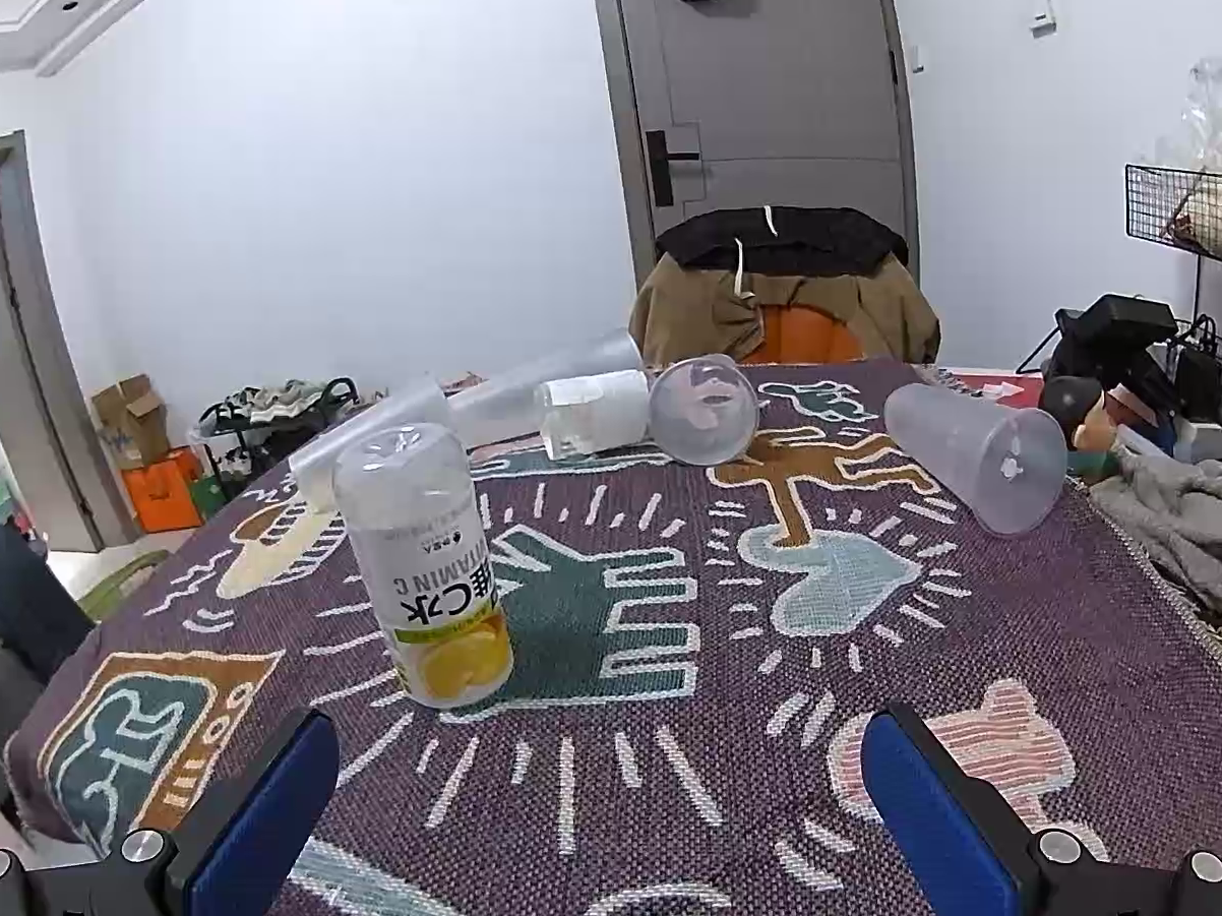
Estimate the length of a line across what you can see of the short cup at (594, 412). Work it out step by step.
Physical size ≈ 6.5 cm
Opposite edges: (589, 375), (601, 451)
Size in pixels = √((601 − 589)² + (451 − 375)²) = 77 px
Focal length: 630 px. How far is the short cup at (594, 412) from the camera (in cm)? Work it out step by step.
Distance from the camera = focal length × physical size ÷ size in pixels = 630 × 6.5 ÷ 77 = 53.2 cm
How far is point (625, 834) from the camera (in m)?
0.226
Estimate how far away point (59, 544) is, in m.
2.387
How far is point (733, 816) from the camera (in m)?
0.225
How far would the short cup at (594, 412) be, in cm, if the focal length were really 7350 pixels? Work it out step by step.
Distance from the camera = focal length × physical size ÷ size in pixels = 7350 × 6.5 ÷ 77 = 620.5 cm
